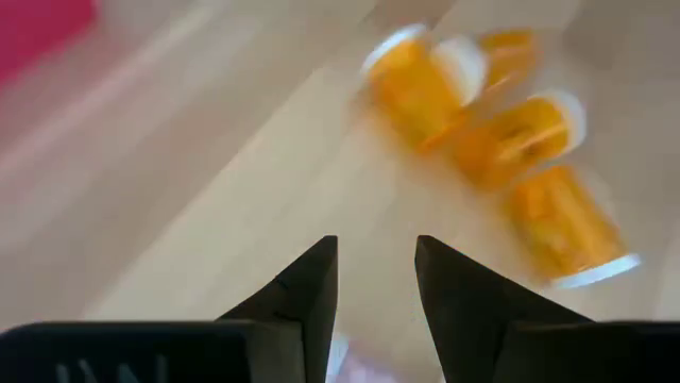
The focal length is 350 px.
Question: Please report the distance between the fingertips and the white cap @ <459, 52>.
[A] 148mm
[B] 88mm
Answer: [A]

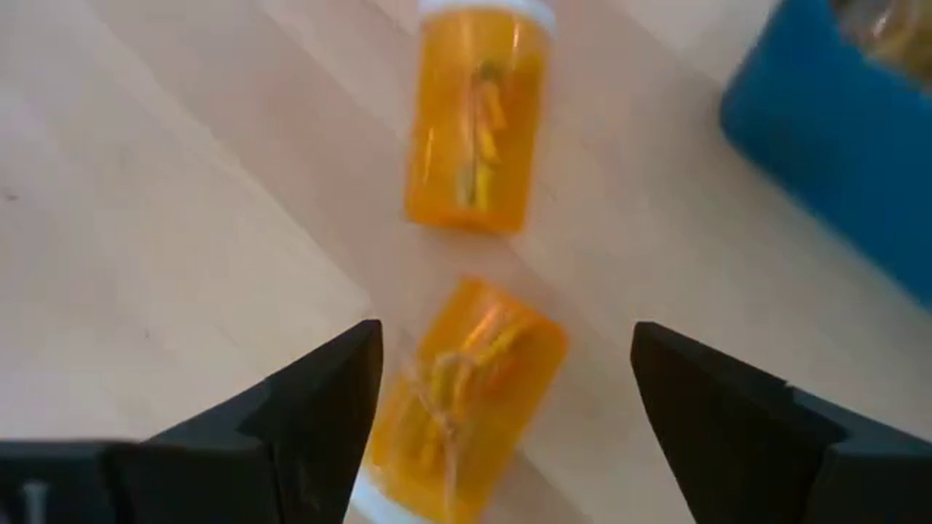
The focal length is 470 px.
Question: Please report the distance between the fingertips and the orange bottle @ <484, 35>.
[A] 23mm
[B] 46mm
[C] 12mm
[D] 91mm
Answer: [D]

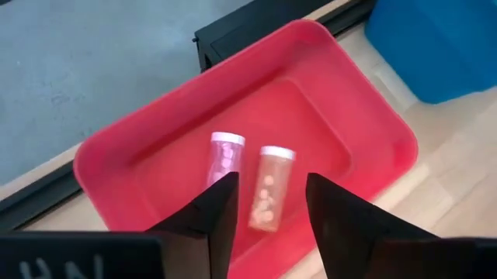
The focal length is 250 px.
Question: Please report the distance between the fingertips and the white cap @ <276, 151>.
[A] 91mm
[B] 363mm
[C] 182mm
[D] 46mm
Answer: [A]

